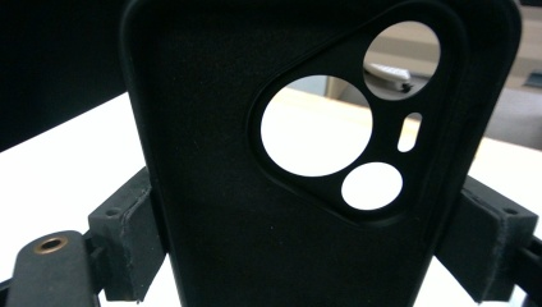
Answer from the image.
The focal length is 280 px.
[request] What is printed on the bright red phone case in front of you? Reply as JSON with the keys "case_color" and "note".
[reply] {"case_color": "black", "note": "The phone case is black, not bright red, and no print is visible on it."}
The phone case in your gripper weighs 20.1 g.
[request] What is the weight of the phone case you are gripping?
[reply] The phone case weighs 20.1 g.
[request] Is the surface at <295, 252> or the surface at <290, 68> the nearer one?
[reply] surface at <290, 68>
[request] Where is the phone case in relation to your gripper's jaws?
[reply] The phone case is between the two jaws of your gripper.
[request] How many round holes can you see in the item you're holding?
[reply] Three round holes.
